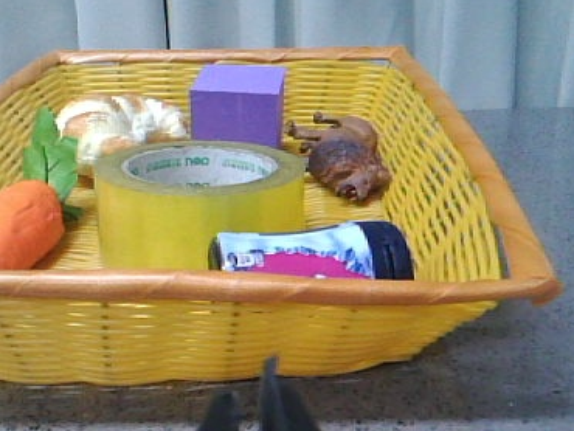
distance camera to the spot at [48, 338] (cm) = 27.0
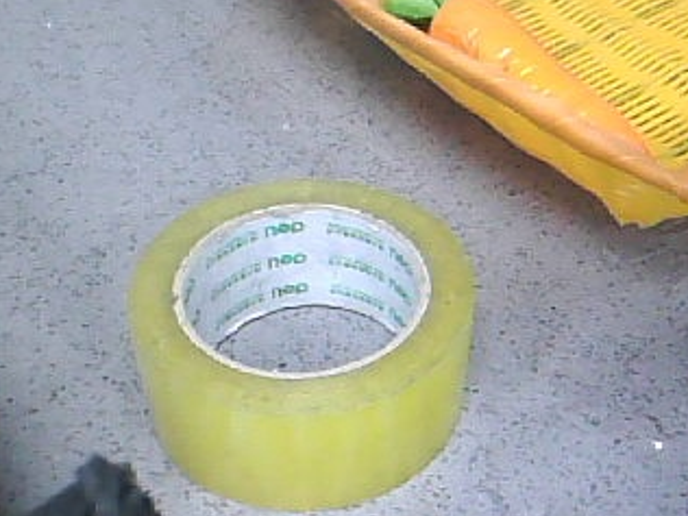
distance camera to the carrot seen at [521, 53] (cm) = 46.6
